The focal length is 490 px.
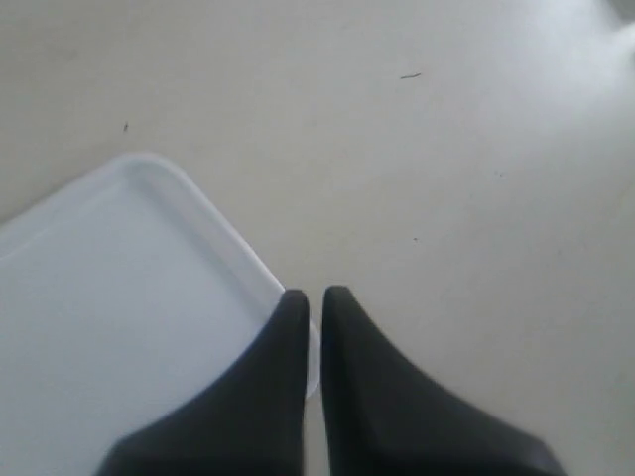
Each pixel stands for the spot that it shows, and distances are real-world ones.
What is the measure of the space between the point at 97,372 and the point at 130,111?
161mm

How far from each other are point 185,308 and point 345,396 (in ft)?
0.805

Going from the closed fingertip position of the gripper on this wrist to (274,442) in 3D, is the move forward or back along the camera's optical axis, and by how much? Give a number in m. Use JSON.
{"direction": "back", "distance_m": 0.064}

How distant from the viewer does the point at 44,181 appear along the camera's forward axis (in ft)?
0.944

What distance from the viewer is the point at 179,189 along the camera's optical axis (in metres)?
0.316

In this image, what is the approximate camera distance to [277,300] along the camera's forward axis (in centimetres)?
32.3

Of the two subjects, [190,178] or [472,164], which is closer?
[190,178]

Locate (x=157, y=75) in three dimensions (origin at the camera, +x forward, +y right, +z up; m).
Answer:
(0.331, -0.107, 0.094)

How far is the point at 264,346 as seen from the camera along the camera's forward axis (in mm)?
87

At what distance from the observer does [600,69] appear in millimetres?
523

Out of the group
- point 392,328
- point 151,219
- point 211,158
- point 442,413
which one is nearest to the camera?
point 442,413

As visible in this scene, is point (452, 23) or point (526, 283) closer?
point (526, 283)

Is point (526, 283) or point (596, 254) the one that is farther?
point (596, 254)

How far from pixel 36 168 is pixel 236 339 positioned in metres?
0.157

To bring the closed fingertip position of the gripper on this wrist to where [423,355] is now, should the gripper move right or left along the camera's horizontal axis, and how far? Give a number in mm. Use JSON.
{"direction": "right", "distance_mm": 78}

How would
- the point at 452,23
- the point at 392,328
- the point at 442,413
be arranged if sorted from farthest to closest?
the point at 452,23 > the point at 392,328 > the point at 442,413

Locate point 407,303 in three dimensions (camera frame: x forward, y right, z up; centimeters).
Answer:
(36.9, 6.9, -6.6)

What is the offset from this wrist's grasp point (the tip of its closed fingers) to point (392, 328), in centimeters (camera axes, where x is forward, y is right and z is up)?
(23.9, 5.4, -5.1)

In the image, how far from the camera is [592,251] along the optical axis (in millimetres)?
458

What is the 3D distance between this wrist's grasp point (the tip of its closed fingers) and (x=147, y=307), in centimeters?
20.4

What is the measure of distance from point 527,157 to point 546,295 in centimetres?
12.5

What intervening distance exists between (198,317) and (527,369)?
26.8 cm

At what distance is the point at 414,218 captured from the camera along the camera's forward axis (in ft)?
1.273

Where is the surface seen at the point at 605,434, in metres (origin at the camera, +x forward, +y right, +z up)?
(0.415, 0.244, -0.184)

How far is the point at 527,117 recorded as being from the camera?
46.4cm

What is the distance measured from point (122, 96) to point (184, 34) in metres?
0.066

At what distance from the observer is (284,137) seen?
0.358 m
